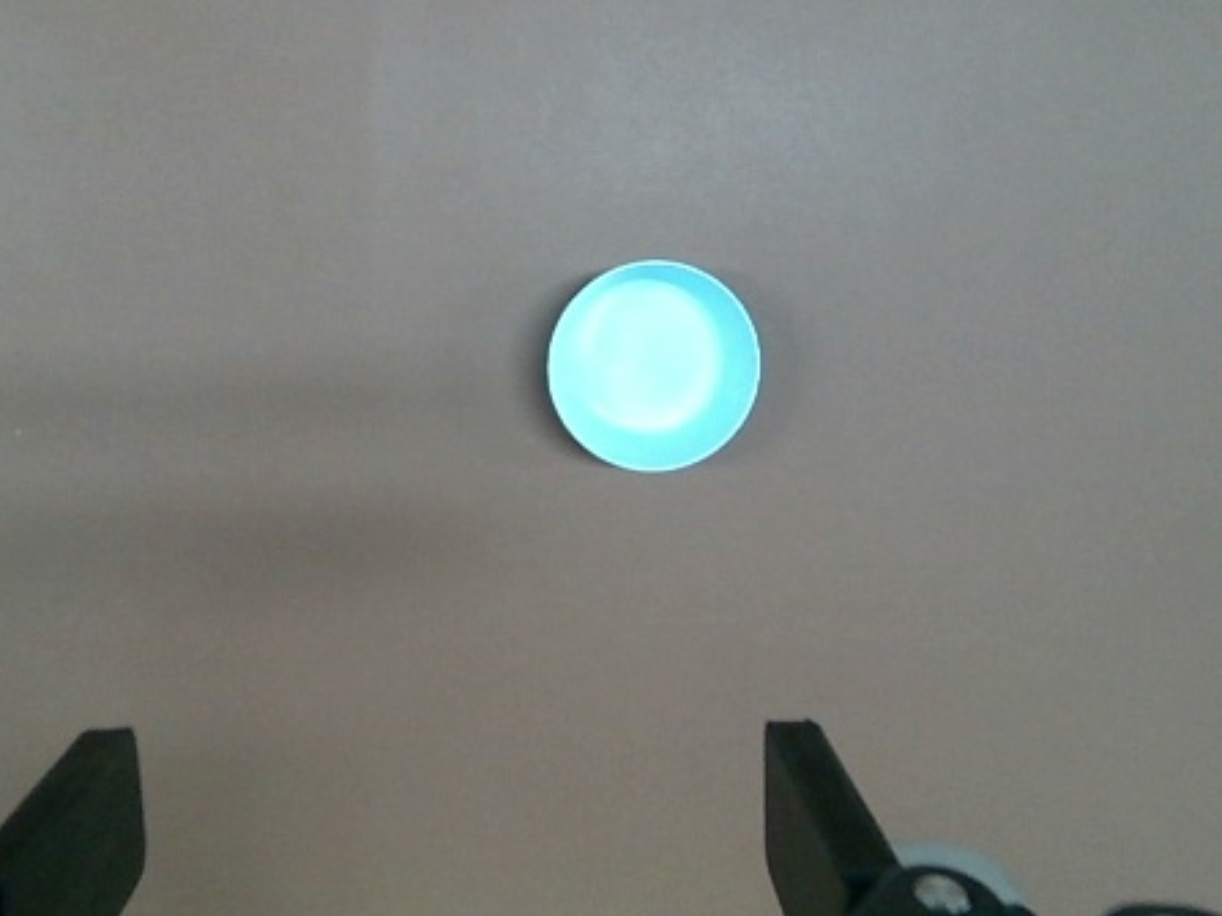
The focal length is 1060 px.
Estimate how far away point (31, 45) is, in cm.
61.3
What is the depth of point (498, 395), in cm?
64.4
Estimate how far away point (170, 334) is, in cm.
63.7
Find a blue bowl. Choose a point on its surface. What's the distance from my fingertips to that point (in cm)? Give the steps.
Where the fingertips would meet: at (453, 742), depth ≈ 16.4 cm
Blue bowl: at (654, 354), depth ≈ 63.4 cm
Forward = object depth − fingertip depth = 63.4 − 16.4 = 47.0 cm
Right of the fingertips ≈ 8.9 cm
Down from the fingertips ≈ -6.1 cm
Distance = √(forward² + right² + down²) = √(47.0² + 8.9² + (-6.1)²) = 48.2 cm
